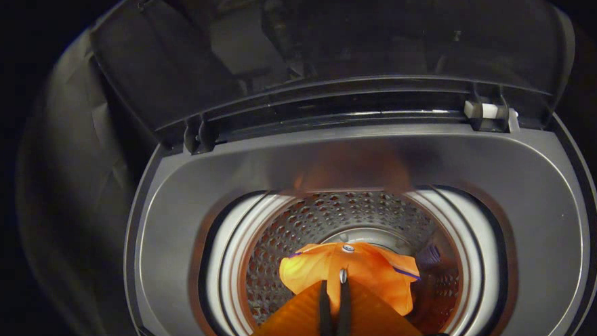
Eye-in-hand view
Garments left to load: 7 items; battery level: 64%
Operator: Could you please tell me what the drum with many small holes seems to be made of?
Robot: Shiny metal
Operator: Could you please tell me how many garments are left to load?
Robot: There are 7 items left to load.
Operator: Can you tell how far the grey top-loading washing machine at pixel <179, 215> is from the camera (millimeters)? Leave out the unit.
Robot: 159
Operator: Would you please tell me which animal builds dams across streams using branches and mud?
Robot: Beavers build dams across streams using branches and mud.
Operator: The grey top-loading washing machine at pixel <179, 215> from the surface at <383, 111>, distance (millimeters)? Leave out the unit.
Robot: 170
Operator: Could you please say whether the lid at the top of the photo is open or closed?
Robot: The lid is open.
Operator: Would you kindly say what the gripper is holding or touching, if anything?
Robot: The gripper seems to be holding or touching a piece of orange cloth.
